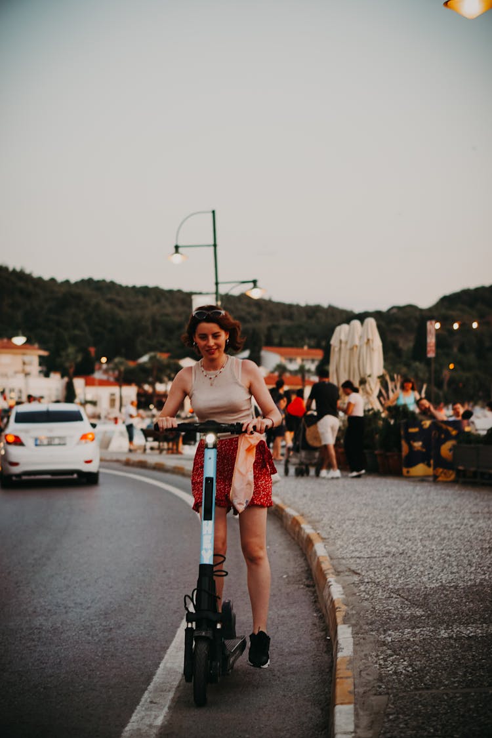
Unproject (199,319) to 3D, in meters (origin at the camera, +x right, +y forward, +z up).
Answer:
(-0.24, 4.77, 0.26)

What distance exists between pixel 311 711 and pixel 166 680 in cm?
87

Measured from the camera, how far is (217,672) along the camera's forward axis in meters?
4.25

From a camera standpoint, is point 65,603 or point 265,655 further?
point 65,603

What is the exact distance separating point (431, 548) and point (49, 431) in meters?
10.1

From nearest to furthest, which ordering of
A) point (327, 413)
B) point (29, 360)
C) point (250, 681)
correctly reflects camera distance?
point (250, 681) < point (327, 413) < point (29, 360)

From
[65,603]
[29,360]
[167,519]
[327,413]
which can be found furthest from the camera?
[29,360]

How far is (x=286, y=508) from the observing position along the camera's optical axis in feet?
37.8

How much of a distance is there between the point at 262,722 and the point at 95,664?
4.39 feet

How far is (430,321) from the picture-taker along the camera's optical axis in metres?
28.9

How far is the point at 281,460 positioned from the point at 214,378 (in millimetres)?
16910

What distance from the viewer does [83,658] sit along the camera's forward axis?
516 centimetres

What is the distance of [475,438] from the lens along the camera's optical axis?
14.7m

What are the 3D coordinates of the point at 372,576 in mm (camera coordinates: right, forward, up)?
(941, 6746, -1545)

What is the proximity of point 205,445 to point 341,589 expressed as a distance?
2224 millimetres

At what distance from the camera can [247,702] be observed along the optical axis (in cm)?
434

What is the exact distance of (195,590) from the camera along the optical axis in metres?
4.43

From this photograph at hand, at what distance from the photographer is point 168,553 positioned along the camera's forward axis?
29.5ft

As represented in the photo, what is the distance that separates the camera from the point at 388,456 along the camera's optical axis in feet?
57.0

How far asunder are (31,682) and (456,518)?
20.5 ft

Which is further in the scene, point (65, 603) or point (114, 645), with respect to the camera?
point (65, 603)

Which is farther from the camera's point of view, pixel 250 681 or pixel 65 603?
pixel 65 603

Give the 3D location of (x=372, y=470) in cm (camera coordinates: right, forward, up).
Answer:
(255, 1830, -206)
